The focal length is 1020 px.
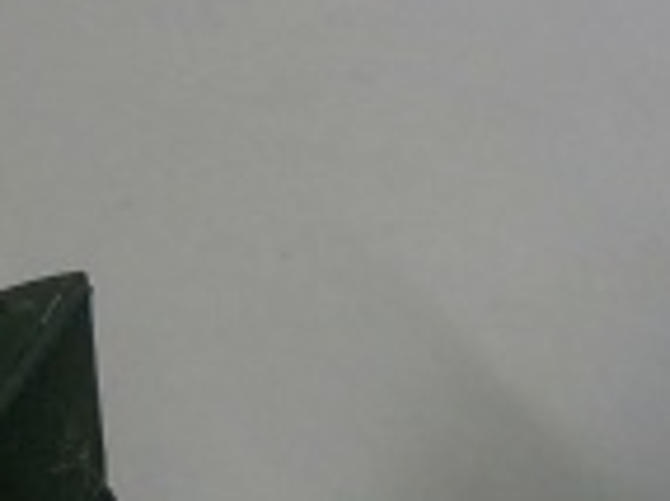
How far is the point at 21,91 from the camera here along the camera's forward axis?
0.777 ft

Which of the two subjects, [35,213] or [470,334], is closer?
[470,334]

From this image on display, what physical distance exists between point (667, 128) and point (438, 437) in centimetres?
7.4

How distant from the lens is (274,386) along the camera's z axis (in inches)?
6.87

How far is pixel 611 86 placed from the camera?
19.9cm

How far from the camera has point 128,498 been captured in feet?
0.549

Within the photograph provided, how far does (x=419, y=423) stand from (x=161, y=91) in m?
0.102

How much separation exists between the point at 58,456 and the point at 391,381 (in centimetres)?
8.6

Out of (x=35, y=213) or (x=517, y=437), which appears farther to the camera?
(x=35, y=213)

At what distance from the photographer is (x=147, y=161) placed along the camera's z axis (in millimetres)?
214

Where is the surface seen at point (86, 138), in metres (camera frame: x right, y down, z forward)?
(-0.053, -0.024, 0.223)

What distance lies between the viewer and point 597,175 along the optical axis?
0.187m

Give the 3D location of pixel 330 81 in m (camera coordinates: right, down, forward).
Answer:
(-0.001, -0.034, 0.217)

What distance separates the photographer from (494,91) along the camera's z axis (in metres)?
0.204

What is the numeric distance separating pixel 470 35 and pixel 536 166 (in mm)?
39

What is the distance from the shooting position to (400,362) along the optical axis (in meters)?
0.172

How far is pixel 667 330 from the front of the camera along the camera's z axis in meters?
0.164

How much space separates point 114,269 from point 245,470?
54 millimetres

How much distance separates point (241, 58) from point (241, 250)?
53mm

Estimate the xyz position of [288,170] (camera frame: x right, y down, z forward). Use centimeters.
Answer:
(-0.9, -1.5, 20.4)
